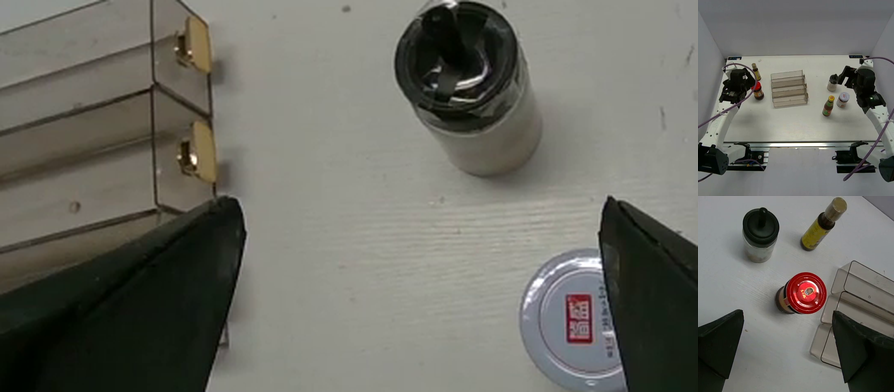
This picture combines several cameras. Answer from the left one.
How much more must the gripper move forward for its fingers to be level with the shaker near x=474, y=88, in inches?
Approximately 5.4 in.
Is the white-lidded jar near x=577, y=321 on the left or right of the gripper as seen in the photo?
Should be right.
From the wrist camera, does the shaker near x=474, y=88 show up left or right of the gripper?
Right, that's it.
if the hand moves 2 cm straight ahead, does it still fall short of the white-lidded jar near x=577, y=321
yes
